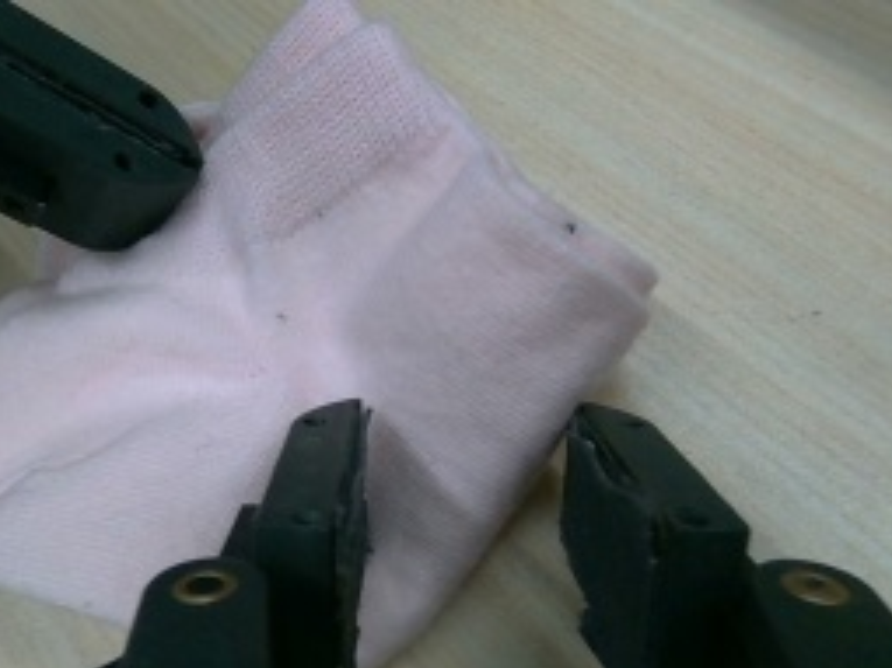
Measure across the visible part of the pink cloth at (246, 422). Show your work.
Real size ≈ 7.6 cm
Edges: (77, 608), (495, 152)
Size in the image = sqrt((495 - 77)^2 + (608 - 152)^2) = 619 px
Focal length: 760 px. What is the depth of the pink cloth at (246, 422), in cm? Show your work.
Depth = focal length * real size / size in the image = 760 * 7.6 / 619 = 9.3 cm
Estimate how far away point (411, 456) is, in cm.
9.4
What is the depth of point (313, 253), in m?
0.10
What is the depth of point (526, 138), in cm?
14.0
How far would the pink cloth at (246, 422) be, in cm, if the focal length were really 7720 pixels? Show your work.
Depth = focal length * real size / size in the image = 7720 * 7.6 / 619 = 94.8 cm
